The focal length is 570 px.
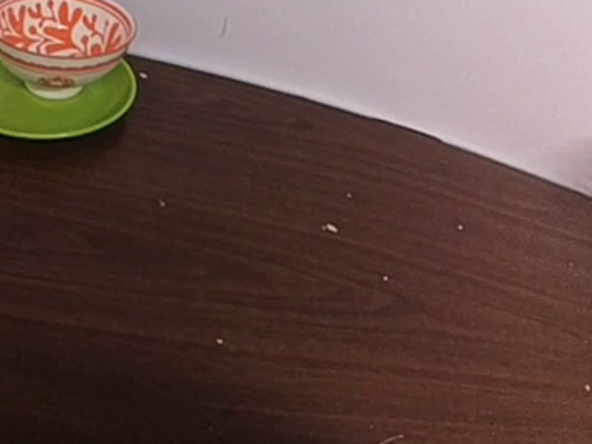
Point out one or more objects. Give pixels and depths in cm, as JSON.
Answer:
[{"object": "bowl", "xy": [59, 36], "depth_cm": 42.8}]

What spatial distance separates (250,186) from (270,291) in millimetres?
98

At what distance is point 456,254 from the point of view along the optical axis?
0.47 m

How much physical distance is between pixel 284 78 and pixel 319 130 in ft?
0.28

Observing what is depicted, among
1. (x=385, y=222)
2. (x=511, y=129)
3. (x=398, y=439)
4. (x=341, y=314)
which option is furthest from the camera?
(x=511, y=129)

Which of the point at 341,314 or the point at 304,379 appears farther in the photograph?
the point at 341,314

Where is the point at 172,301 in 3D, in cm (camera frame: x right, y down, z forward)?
(-7.2, 4.6, 32.6)

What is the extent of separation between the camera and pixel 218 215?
0.39m

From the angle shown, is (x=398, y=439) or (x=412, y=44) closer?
(x=398, y=439)

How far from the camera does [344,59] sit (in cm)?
55.1

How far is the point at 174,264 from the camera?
1.132 ft

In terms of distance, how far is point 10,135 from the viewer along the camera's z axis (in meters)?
0.37

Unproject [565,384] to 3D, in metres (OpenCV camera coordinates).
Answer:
(0.217, 0.124, 0.406)

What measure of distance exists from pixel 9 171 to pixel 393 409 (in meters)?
0.29

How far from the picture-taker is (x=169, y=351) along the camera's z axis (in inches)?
11.86

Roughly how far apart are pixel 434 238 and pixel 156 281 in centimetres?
24.2

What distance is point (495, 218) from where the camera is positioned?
531 mm

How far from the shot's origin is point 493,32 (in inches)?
21.09
